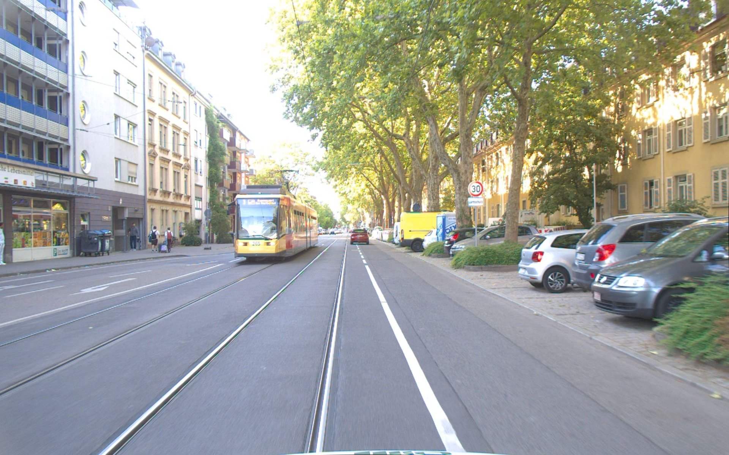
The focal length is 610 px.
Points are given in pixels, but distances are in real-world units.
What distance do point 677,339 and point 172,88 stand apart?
52.4 m

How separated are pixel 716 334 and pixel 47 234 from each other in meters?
31.8

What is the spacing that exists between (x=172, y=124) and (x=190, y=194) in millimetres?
7931

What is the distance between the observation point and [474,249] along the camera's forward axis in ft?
74.8

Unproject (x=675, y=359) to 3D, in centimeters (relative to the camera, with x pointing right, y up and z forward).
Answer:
(371, -157, 745)

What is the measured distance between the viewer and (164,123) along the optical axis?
51610 mm

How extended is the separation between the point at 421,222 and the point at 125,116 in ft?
70.5

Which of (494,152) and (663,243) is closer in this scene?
(663,243)

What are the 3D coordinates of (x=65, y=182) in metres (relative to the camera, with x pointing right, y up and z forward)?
(-16.48, 2.12, 33.18)

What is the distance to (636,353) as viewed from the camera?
7.86 m

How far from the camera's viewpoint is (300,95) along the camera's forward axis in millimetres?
42039

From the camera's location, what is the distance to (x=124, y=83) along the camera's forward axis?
42187mm

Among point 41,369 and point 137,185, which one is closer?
point 41,369

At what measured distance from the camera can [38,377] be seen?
6.47m

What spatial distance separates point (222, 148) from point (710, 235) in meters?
63.7

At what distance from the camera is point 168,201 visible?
52156 millimetres

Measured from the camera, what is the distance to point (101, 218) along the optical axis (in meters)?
37.9

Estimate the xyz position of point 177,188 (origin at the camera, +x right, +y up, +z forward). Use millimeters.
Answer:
(-17346, 3036, 54978)

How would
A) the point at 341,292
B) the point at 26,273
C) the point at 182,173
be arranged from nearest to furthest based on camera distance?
the point at 341,292 → the point at 26,273 → the point at 182,173

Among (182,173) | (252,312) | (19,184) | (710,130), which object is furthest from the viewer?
(182,173)

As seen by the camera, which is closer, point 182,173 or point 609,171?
point 609,171

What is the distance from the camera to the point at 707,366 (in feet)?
22.9

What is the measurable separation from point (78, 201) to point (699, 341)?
3422 centimetres
